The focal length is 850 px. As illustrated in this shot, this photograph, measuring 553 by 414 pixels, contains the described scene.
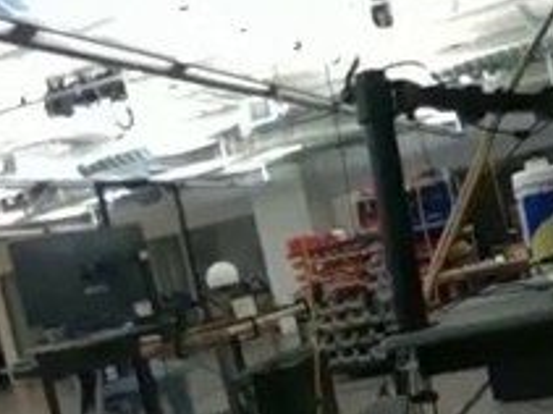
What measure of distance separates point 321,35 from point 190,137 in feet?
3.02

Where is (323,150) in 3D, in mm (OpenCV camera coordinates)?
(276, -301, 4713)

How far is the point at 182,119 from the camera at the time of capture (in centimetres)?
492.3

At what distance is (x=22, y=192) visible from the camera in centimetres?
512.5

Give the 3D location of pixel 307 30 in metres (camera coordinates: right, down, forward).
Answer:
(0.192, -0.927, 4.657)

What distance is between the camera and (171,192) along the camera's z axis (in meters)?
4.84

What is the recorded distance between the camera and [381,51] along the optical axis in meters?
4.60

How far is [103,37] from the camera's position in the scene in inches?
175.64

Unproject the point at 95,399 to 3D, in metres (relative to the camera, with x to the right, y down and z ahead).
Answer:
(-0.761, 0.846, 3.888)

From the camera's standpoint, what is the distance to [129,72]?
15.614 ft

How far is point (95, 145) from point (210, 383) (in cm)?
165.5

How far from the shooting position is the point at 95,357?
380.0 centimetres

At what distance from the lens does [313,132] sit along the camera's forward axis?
15.824 feet

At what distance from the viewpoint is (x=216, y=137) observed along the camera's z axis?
4906 millimetres
